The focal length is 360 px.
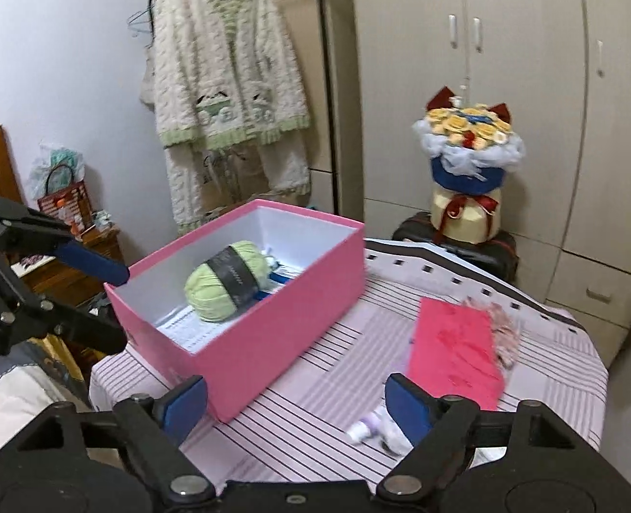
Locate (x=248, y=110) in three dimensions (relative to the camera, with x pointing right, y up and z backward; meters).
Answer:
(-0.222, 0.508, -1.172)

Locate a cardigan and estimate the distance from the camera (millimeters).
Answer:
[223, 90], 1072 millimeters

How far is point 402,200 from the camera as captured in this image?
1195 mm

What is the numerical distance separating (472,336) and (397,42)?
946 millimetres

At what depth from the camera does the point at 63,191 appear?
121.9 centimetres

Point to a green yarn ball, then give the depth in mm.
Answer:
(225, 281), 457 mm

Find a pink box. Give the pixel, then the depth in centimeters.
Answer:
(280, 322), 37.3 centimeters

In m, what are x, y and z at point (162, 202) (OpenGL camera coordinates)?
(-0.768, 0.290, -1.728)

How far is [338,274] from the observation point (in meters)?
0.447

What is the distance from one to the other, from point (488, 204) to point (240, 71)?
885 mm

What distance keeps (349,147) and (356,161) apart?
0.210ft

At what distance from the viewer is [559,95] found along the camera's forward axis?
0.752 m

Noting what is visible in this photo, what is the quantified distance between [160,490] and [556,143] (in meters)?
1.101

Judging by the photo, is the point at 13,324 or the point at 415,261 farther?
the point at 415,261

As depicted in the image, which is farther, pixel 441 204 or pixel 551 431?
pixel 441 204

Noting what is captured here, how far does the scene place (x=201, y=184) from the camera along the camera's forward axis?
4.115 ft

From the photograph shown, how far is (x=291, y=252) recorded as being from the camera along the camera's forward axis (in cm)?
58.3

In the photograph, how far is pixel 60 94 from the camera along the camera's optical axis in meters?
1.154

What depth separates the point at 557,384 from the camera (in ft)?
1.189

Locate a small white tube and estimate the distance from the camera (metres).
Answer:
(366, 428), 0.332 metres

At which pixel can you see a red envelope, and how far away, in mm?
(456,341), 348 mm

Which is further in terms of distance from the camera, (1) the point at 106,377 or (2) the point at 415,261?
(2) the point at 415,261
